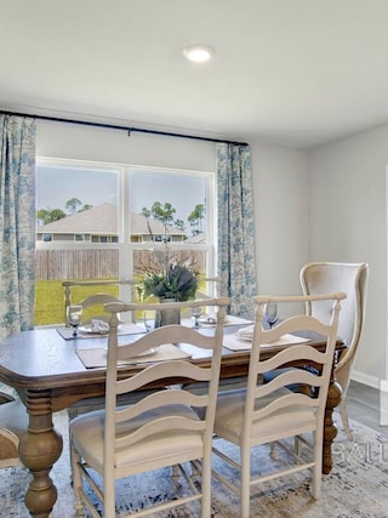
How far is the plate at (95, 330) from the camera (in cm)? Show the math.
Opposite edges: (78, 329), (108, 330)
Real size ≈ 17.6 cm
Size in the image = √((108 - 78)² + (330 - 329)²) = 30 px
Focal length ≈ 420 px
Distance from the camera = focal length × real size / size in the image = 420 × 17.6 / 30 = 246.4 cm
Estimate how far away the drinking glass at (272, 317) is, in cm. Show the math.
Opposite edges: (269, 303), (270, 328)
Real size ≈ 14.5 cm
Size in the image = √((270 - 269)² + (328 - 303)²) = 25 px
Distance from the camera = focal length × real size / size in the image = 420 × 14.5 / 25 = 243.6 cm
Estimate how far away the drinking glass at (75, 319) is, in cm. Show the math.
Opposite edges: (77, 304), (73, 337)
Real size ≈ 18.6 cm
Size in the image = √((77 - 73)² + (337 - 304)²) = 33 px
Distance from the camera = focal length × real size / size in the image = 420 × 18.6 / 33 = 236.7 cm
